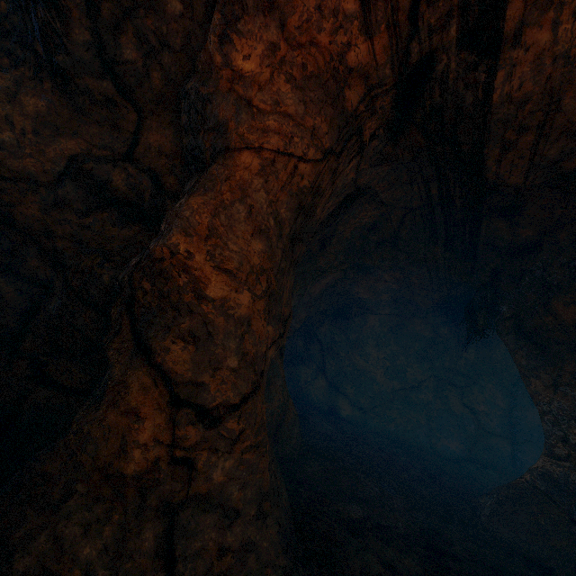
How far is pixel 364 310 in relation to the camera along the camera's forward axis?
33.4 ft

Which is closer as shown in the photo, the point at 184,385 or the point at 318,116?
the point at 184,385

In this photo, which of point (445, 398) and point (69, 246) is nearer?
point (69, 246)

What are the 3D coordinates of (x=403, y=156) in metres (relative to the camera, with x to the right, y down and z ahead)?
(1.51, -1.73, 3.77)

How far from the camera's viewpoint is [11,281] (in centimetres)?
357

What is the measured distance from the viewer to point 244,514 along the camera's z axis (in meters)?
2.27

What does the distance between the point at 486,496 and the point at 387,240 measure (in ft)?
17.6

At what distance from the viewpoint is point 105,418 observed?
219cm

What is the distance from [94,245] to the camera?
11.3 ft

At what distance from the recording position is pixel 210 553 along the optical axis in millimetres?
2018

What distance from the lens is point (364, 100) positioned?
296 centimetres

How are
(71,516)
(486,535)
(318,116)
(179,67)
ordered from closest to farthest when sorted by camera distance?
(71,516) → (318,116) → (179,67) → (486,535)

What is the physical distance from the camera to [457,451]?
9672mm

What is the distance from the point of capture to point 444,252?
21.6 feet

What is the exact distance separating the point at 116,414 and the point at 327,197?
3114 mm

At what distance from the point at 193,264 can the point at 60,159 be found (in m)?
2.46

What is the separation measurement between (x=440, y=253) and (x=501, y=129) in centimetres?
398

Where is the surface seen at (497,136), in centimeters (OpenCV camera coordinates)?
(219, -159, 302)

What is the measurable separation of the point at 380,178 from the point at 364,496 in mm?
5026

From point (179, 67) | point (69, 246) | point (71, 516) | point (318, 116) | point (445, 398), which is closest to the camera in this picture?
point (71, 516)

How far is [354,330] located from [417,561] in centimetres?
782

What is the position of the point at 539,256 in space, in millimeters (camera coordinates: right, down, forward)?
(4272, -527, 4891)
